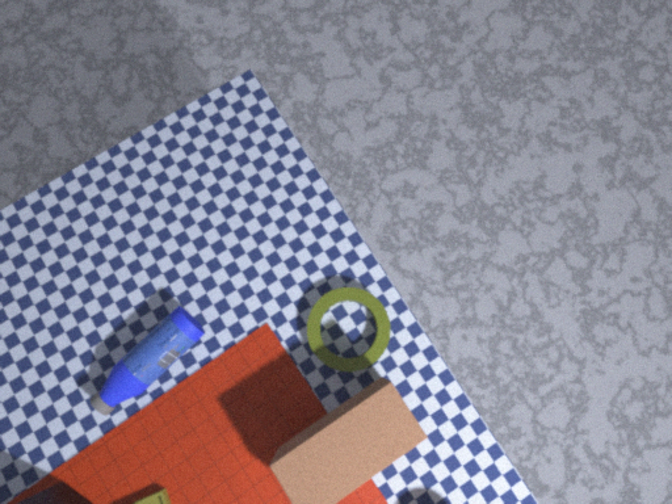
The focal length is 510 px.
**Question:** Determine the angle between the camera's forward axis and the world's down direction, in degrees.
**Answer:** 11 degrees.

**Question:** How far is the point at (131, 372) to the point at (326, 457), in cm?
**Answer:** 26.2 centimetres.

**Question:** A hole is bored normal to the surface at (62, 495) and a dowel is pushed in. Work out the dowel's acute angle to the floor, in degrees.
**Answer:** 0 degrees.

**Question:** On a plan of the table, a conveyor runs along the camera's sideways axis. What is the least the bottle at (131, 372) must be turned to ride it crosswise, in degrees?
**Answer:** 42 degrees.

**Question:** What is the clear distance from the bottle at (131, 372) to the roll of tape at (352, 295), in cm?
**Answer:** 13.2 centimetres.

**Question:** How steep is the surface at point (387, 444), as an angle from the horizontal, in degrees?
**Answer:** 0 degrees.

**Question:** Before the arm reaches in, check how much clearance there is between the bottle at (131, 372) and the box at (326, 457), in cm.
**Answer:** 17.1 centimetres.

